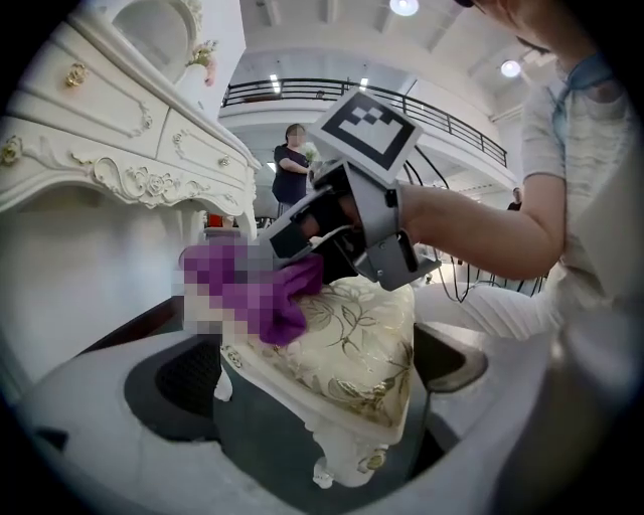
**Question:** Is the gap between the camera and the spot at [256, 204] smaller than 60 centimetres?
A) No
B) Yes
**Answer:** A

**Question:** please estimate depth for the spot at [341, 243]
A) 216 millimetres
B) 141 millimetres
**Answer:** B

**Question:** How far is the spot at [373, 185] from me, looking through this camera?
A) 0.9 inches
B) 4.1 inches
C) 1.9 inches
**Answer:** B

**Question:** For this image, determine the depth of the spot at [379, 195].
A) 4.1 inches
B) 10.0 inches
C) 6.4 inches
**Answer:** A

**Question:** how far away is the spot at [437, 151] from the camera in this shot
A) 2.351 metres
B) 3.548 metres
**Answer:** A

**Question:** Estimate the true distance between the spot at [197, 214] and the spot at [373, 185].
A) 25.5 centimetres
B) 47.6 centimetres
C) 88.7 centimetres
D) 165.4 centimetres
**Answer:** C

